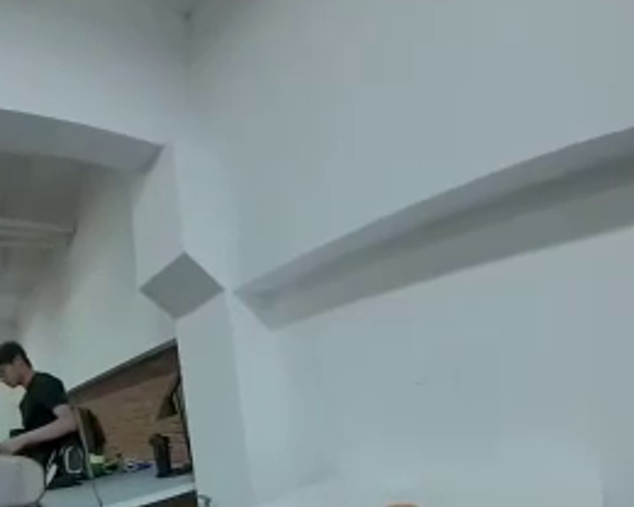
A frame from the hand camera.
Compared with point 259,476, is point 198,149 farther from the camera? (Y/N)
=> Y
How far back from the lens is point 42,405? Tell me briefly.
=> Roughly 159cm.
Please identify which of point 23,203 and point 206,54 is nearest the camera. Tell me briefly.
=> That would be point 206,54.
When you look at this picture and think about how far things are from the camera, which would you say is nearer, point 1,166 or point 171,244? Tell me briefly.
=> Point 171,244.
